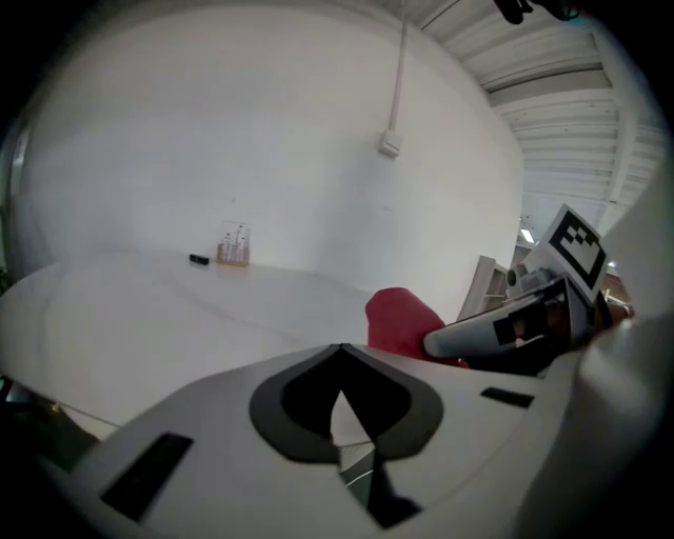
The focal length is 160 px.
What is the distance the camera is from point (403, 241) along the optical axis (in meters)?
0.687

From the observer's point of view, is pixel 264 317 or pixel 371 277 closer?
pixel 264 317

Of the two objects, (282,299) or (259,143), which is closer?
(282,299)

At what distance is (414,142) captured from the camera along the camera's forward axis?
0.562m

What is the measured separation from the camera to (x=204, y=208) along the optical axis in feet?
1.380

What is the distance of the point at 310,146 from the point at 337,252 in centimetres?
39.7

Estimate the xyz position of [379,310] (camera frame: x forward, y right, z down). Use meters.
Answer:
(0.171, 0.047, 0.044)

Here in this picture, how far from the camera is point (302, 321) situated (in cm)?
30.2

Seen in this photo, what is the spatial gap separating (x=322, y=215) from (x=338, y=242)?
0.388 feet

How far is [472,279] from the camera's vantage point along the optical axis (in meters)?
0.967

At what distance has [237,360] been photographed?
6.84 inches

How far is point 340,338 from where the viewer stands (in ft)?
0.923

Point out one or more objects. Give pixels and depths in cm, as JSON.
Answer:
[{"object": "cloth", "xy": [405, 320], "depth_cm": 14.6}]

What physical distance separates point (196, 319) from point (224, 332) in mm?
63

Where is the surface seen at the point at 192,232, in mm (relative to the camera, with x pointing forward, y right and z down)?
(423, -495, -131)

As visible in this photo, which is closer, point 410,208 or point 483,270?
point 410,208

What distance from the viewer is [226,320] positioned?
0.239 meters

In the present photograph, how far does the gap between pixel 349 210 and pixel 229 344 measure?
54.7 centimetres
